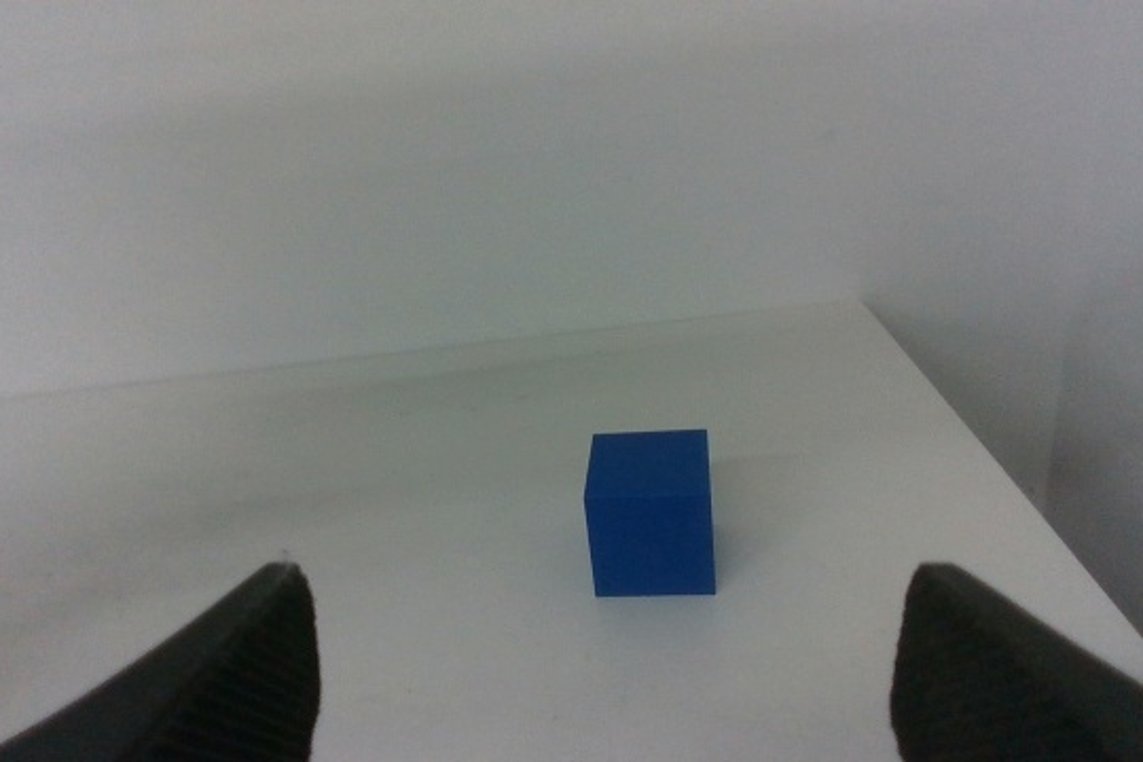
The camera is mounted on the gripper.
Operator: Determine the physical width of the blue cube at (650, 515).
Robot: 48 millimeters
